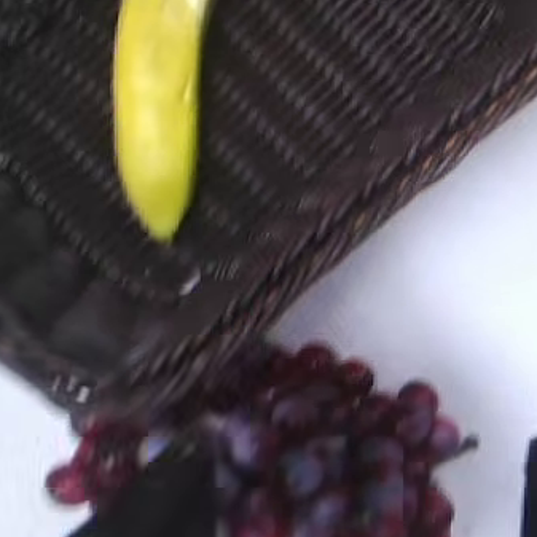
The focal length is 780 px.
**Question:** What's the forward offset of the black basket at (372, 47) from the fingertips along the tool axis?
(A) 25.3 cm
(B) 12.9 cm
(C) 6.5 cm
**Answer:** A

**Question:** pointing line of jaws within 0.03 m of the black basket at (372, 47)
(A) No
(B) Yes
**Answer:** A

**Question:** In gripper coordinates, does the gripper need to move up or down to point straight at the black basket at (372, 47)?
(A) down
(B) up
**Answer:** B

